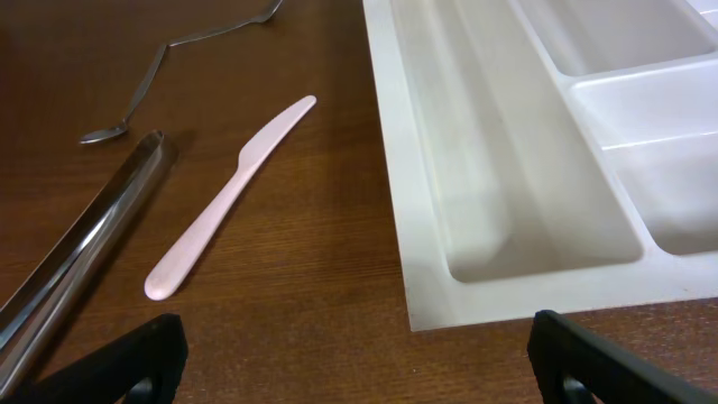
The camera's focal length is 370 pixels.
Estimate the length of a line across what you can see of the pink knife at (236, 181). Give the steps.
Real size ≈ 16.6 cm
Edge pixels: (150, 298), (296, 102)
Apparent size = √((296 - 150)² + (298 - 102)²) = 244 px
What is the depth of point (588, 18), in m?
0.269
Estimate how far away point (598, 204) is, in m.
0.165
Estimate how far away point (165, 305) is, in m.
0.211
